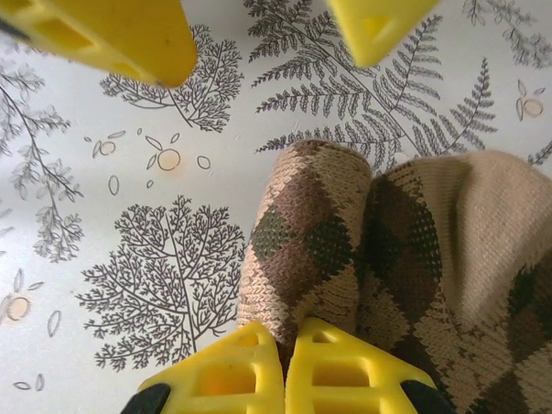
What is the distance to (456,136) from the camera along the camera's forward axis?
13.6 cm

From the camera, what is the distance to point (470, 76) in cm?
14.5

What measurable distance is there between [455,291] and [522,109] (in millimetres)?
89

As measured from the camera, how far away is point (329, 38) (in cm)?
15.4

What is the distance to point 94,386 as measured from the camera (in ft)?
0.370

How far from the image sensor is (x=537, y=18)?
153mm

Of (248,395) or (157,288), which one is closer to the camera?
(248,395)

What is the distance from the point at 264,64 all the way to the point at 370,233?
0.089m

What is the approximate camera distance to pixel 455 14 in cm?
15.6

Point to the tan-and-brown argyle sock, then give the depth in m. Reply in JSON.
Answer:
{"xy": [305, 234], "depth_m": 0.086}

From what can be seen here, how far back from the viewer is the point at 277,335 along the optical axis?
82 millimetres

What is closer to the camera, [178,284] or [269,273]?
[269,273]

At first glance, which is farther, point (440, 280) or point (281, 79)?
point (281, 79)

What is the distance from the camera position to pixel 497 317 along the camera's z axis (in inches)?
3.81

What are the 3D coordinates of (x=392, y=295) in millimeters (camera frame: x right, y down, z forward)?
(32, 25, 99)

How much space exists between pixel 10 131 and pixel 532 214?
0.617ft

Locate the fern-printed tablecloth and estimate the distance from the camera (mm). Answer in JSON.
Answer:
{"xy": [123, 262], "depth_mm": 126}

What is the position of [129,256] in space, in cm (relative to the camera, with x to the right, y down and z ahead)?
(-5.2, 1.8, 12.6)

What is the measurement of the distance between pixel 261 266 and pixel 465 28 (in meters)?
0.142
